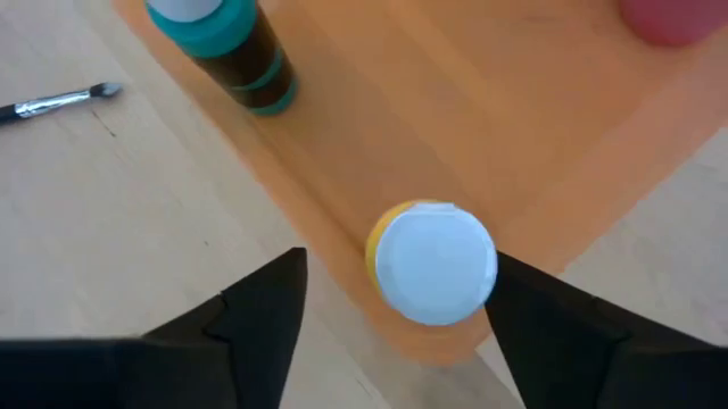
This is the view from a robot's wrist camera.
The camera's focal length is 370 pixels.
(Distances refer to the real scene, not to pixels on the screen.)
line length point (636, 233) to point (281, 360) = 17.6 centimeters.
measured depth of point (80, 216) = 19.4 centimeters.
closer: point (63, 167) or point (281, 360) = Point (281, 360).
